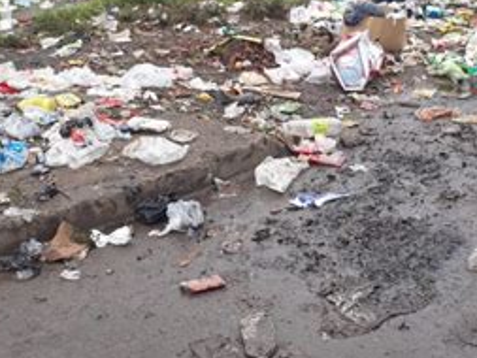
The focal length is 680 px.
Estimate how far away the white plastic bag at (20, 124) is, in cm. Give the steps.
Opposite edges: (2, 120), (38, 134)
True size: about 21.0 cm
Size in pixels = sqrt((38 - 2)^2 + (134 - 120)^2) = 39 px
Depth = focal length * true size / size in pixels = 680 * 21.0 / 39 = 366.2 cm
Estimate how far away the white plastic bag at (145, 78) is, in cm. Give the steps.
Opposite edges: (121, 76), (176, 76)
True size: about 37.4 cm
Size in pixels = 176 - 121 = 55 px
Depth = focal length * true size / size in pixels = 680 * 37.4 / 55 = 462.4 cm
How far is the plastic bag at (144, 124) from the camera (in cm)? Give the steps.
Opposite edges: (123, 125), (171, 126)
True size: about 27.0 cm
Size in pixels = sqrt((171 - 123)^2 + (126 - 125)^2) = 48 px
Depth = focal length * true size / size in pixels = 680 * 27.0 / 48 = 382.5 cm
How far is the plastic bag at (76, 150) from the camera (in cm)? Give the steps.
Opposite edges: (43, 156), (108, 148)
True size: about 33.3 cm
Size in pixels = sqrt((108 - 43)^2 + (156 - 148)^2) = 65 px
Depth = focal length * true size / size in pixels = 680 * 33.3 / 65 = 348.4 cm
